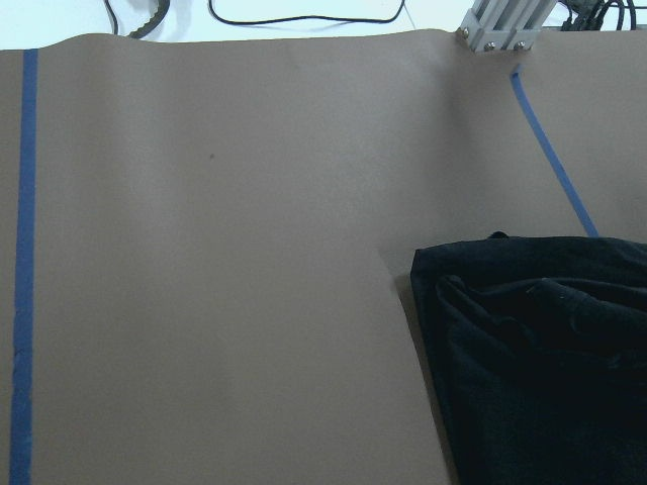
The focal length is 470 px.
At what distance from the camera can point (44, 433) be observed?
247 millimetres

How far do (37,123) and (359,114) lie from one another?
23.7 cm

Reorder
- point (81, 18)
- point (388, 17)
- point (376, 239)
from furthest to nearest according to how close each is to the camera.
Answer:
point (388, 17), point (81, 18), point (376, 239)

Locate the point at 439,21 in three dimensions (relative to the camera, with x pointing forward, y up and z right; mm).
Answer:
(624, 297, 153)

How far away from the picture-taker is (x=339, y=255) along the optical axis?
12.75 inches

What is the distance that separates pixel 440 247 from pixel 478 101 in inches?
6.72

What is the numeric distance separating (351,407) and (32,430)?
0.567 ft

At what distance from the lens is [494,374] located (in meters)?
0.29

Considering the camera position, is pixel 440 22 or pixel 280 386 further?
pixel 440 22

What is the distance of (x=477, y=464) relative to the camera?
0.880 feet

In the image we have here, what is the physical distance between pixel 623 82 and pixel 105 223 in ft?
1.58

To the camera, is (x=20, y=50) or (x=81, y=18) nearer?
(x=20, y=50)

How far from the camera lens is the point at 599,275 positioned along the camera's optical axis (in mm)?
310

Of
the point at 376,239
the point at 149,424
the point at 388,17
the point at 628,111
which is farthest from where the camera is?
the point at 388,17

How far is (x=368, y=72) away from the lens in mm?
407

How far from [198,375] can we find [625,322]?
261mm

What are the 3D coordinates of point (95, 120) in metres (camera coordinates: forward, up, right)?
(0.339, 0.090, -0.165)

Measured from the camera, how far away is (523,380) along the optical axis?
28.6 centimetres

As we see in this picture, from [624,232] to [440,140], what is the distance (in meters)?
0.16

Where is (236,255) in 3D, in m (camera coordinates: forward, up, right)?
(0.311, -0.007, -0.058)

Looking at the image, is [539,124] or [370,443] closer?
[370,443]

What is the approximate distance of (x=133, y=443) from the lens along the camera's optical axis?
0.25m

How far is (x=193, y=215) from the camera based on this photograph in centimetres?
31.9
